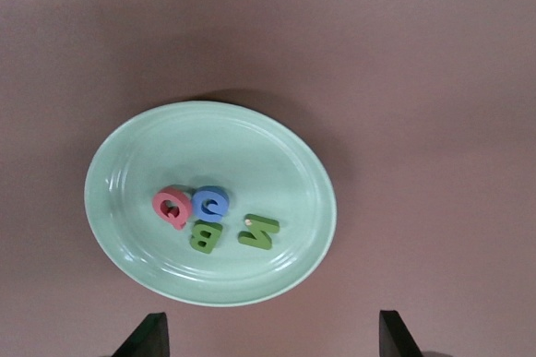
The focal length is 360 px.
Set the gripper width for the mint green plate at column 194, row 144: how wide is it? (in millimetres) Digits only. 193
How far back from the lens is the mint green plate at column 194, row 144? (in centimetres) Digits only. 27.5
